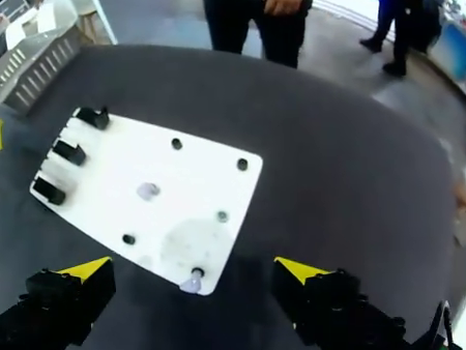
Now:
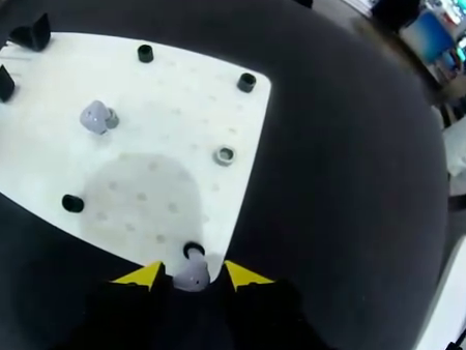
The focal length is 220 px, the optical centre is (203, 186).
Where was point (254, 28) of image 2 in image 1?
[256, 111]
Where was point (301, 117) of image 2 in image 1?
[284, 185]
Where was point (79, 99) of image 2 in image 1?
[133, 173]
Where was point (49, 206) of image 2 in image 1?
[114, 240]
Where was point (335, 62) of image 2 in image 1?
[324, 130]
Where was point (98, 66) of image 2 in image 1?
[145, 149]
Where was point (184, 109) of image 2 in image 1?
[200, 184]
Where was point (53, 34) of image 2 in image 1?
[110, 116]
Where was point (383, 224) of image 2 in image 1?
[357, 265]
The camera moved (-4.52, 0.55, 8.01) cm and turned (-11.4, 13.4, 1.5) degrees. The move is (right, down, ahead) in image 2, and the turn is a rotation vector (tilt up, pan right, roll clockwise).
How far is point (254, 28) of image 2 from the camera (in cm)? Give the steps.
In image 1: (256, 111)
Lens distortion: too large to triangulate
Depth ≈ 16.8 cm
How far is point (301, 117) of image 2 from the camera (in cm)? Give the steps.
In image 1: (284, 185)
Lens distortion: too large to triangulate
Depth ≈ 15.5 cm
